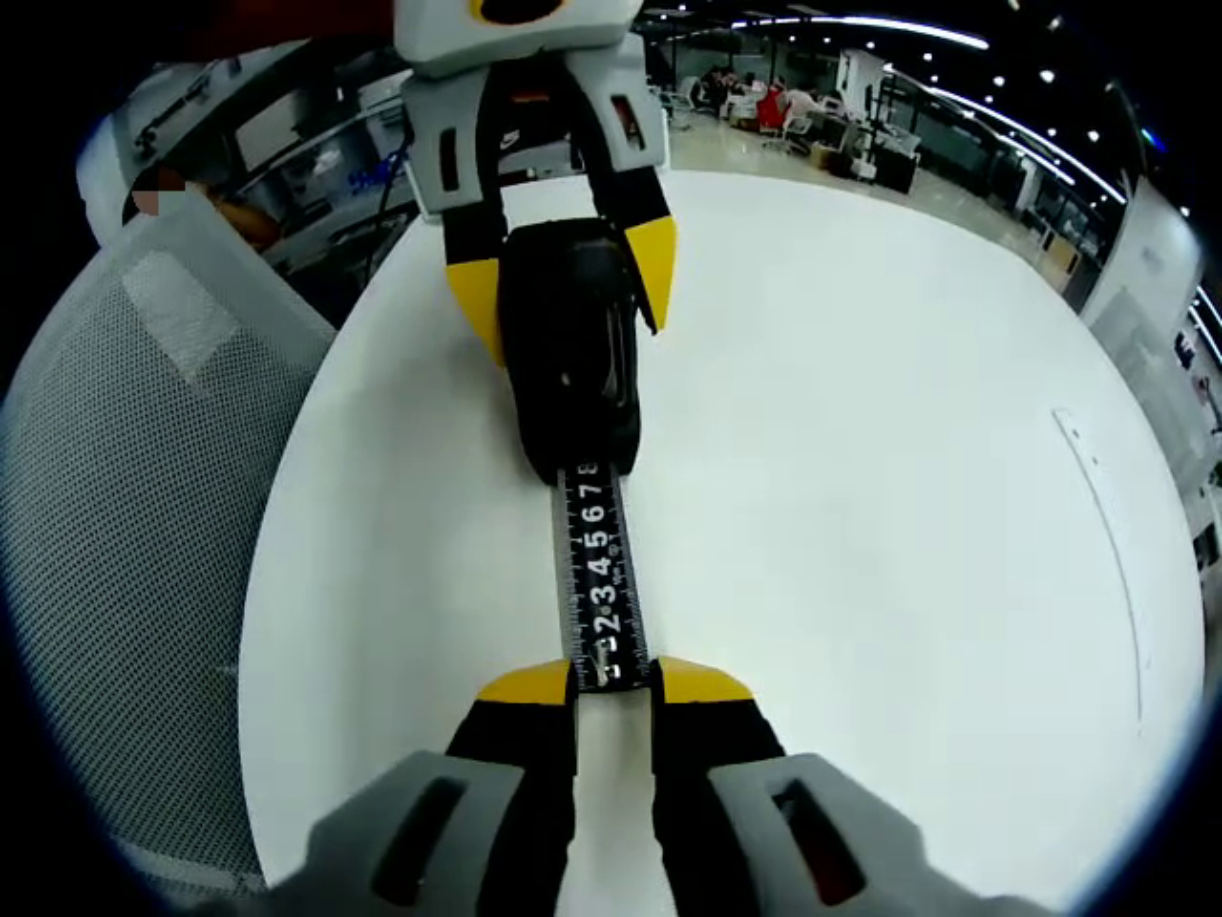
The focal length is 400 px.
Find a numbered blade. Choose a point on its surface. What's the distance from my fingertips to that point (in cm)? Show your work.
Where the fingertips would meet: pixel (629, 656), depth ≈ 12.5 cm
Numbered blade: pixel (608, 650), depth ≈ 11.3 cm
Ahead = object depth - fingertip depth = 11.3 - 12.5 = -1.2 cm
Right of the fingertips ≈ -0.7 cm
Down from the fingertips ≈ -0.8 cm
Straight-line distance = sqrt(ahead^2 + right^2 + down^2) = sqrt((-1.2)^2 + (-0.7)^2 + (-0.8)^2) = 1.6 cm
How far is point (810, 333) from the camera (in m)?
0.219
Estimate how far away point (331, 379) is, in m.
0.214
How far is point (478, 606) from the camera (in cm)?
13.8
